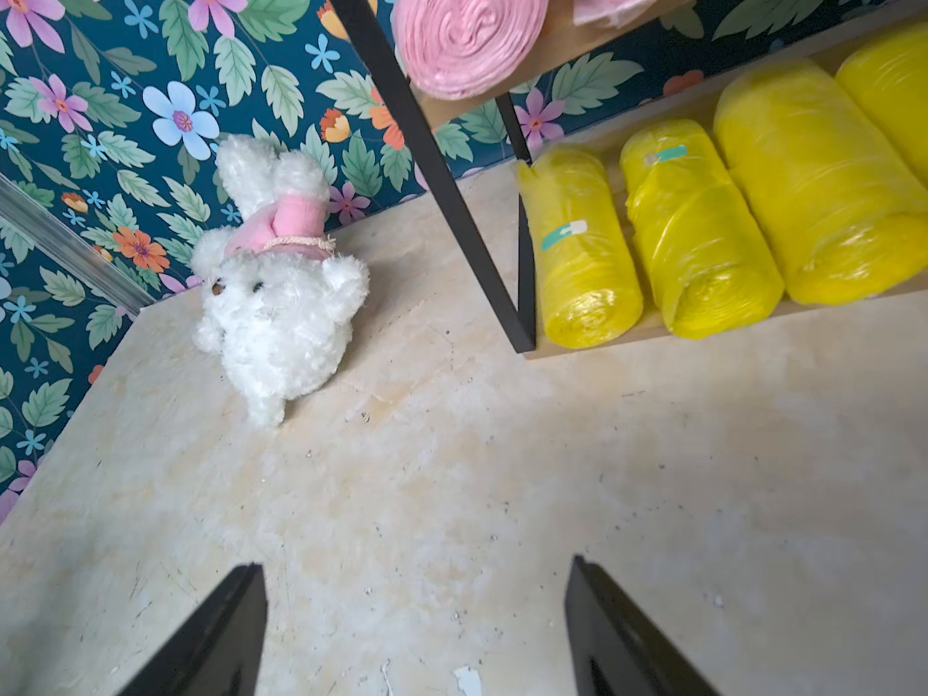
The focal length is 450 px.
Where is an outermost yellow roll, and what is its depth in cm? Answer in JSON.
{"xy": [856, 226], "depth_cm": 18.7}
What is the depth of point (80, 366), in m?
0.732
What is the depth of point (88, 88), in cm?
52.4
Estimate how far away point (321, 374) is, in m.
0.362
